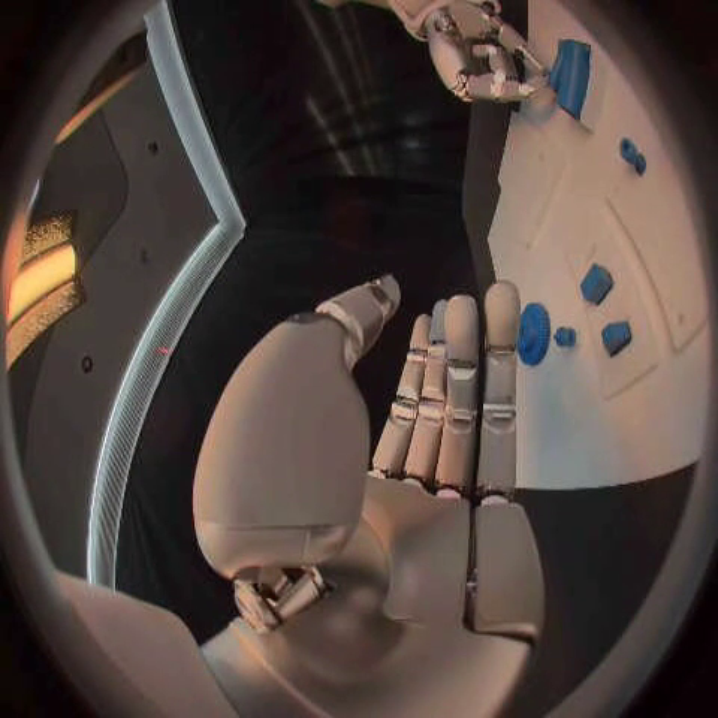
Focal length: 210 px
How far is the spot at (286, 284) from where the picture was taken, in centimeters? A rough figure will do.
111
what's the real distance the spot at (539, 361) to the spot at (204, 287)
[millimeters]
1854
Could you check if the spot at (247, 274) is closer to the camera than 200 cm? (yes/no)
Yes
